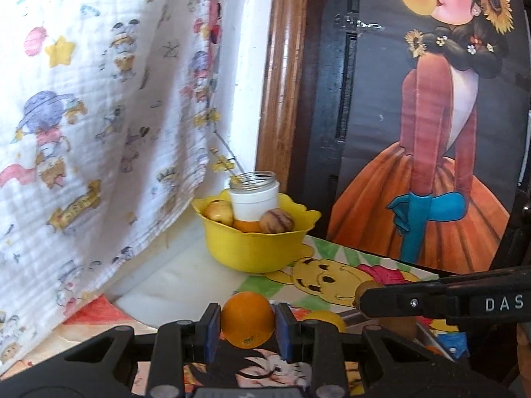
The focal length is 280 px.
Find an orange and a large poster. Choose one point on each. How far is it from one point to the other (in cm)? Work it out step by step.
Orange: pixel (248, 317), depth: about 15.0 cm
Large poster: pixel (436, 85), depth: about 56.0 cm
Offset in the image plane: about 70.3 cm
Depth offset = 56.0 - 15.0 = 41.0 cm
Total distance = sqrt(offset in the image plane^2 + depth offset^2) = sqrt(70.3^2 + 41.0^2) = 81.4 cm
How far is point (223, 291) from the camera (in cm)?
43.5
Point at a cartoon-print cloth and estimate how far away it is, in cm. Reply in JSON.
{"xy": [76, 88], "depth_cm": 18.6}
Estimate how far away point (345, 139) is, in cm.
71.7
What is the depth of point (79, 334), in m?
0.297
